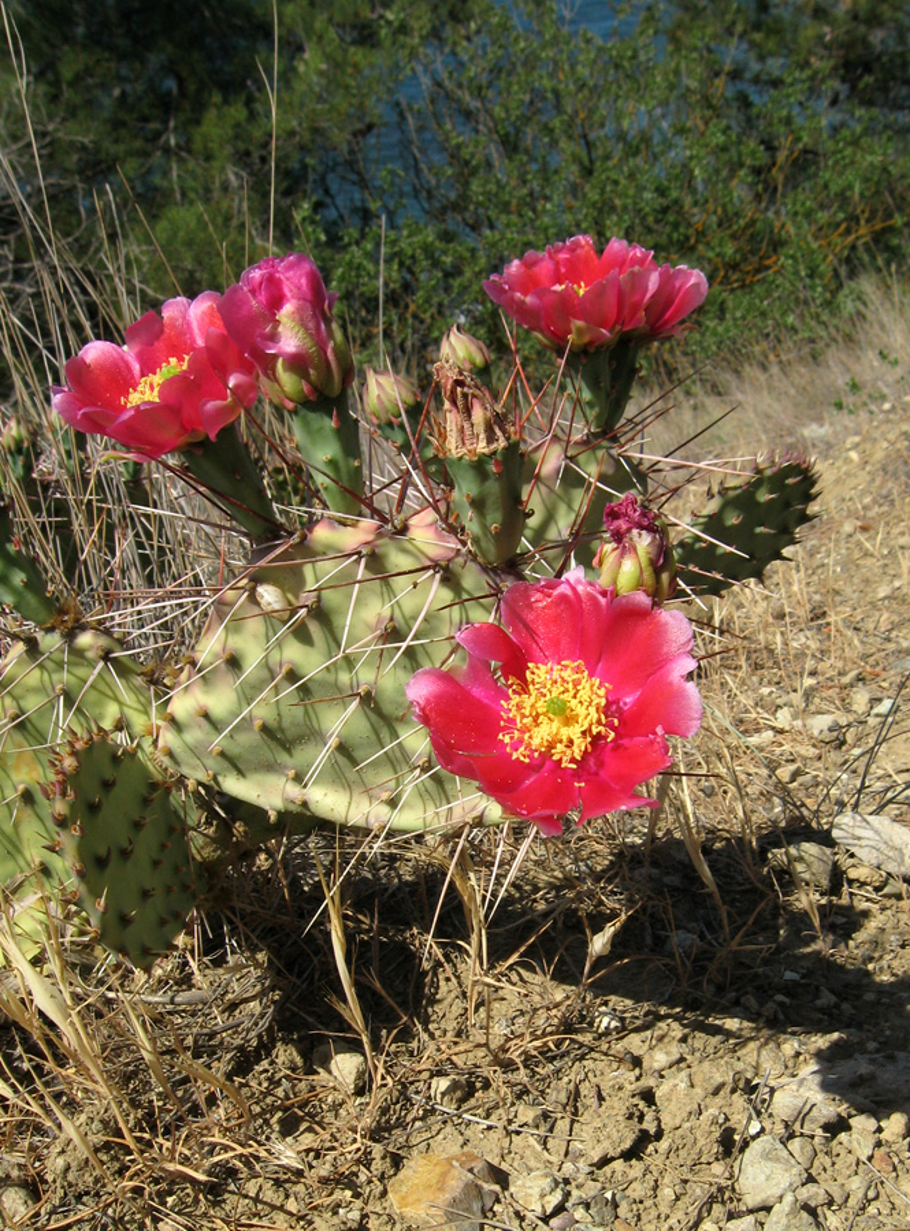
Looking through the camera, the rock at <767, 1174> is about 423 millimetres away.
The distance between the camera and the sunlit cactus pad at <329, 679> comes out to 451 millimetres.
Depth-wise, of the spot at pixel <838, 848> and the pink cactus flower at <563, 700>, the nearer is the pink cactus flower at <563, 700>.
Of the yellow stamen at <556, 713> and the spot at pixel <132, 809>, nearest the camera position is the yellow stamen at <556, 713>.
The flower bud at <289, 330> appears at a camera distance of 421 millimetres.
Out of the spot at pixel <286, 940> and the spot at pixel <516, 743>, closest to the camera is the spot at pixel <516, 743>.
